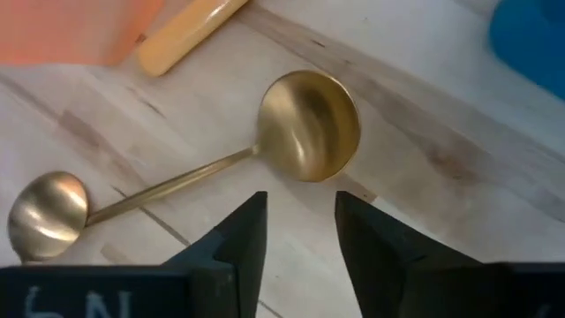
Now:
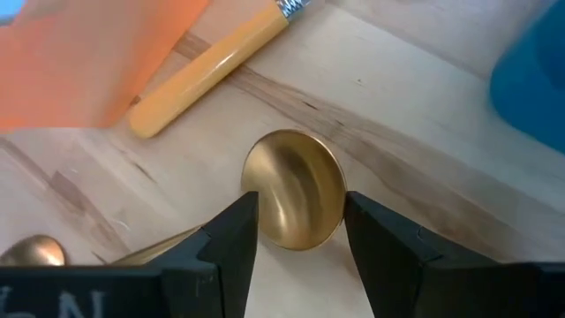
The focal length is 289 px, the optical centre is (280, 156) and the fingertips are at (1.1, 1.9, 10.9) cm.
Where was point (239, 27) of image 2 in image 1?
out of view
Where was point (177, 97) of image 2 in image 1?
[185, 36]
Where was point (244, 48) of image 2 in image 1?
out of view
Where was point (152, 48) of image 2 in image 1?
out of view
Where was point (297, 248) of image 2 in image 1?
[312, 180]
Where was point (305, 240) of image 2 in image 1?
[319, 173]
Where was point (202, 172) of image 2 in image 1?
[214, 109]
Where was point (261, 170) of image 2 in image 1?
[280, 110]
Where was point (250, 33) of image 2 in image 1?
out of view
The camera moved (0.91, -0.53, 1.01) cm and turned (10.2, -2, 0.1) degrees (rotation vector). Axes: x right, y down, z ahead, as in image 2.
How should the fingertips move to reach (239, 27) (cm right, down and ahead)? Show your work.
Match in image 1: out of view, so can't triangulate
Estimated depth ≈ 13.3 cm
Right of the camera = (x - centre x) · depth / focal length = (239 - 280) · 13.3 / 289 = -1.9 cm
Down from the camera = (y - centre y) · depth / focal length = (27 - 156) · 13.3 / 289 = -5.9 cm
From the fingertips = (right, down, depth) - fingertips = (-1.9, -5.9, 13.3) - (1.1, 1.9, 10.9) = (-3.0, -7.8, 2.4) cm
Is that point where the fingertips would close? no
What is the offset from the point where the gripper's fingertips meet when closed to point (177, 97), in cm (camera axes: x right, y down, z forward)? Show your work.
Match in image 1: (185, 36)
Lens distortion: small
Without the rotation = (185, 36) rotated by (-10.2, 2, -0.1) degrees = (201, 94)
Parallax in x = 201 - 177 = 24 px
Pixels from centre = 201 - 280 = -79 px
Depth = (focal length · move right - pixels from centre · move ahead) / parallax = (289 · 0.91 - (-79) · 1.01) / 24 = (262.99 - (-79.79)) / 24 = 342.78 / 24 = 14.3 cm
Right of the camera = (x - centre x) · depth / focal length = (177 - 280) · 14.3 / 289 = -5.1 cm
Down from the camera = (y - centre y) · depth / focal length = (97 - 156) · 14.3 / 289 = -2.9 cm
From the fingertips = (right, down, depth) - fingertips = (-5.1, -2.9, 14.3) - (1.1, 1.9, 10.9) = (-6.2, -4.8, 3.4) cm
Is that point where the fingertips would close? no
